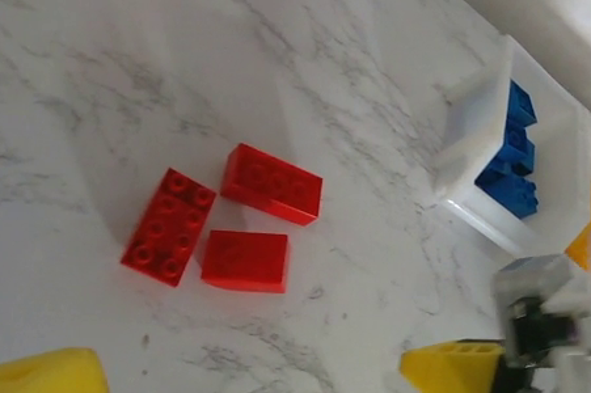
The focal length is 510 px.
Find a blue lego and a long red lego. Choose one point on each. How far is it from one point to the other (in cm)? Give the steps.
Blue lego: at (520, 108), depth ≈ 47.0 cm
Long red lego: at (163, 245), depth ≈ 27.7 cm
Gap across the image ≈ 28.0 cm
Depth gap = 47.0 - 27.7 = 19.3 cm
Total distance = √(gap across the image² + depth gap²) = √(28.0² + 19.3²) = 34.0 cm
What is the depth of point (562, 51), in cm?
69.7
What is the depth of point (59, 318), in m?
0.253
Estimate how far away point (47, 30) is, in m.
0.297
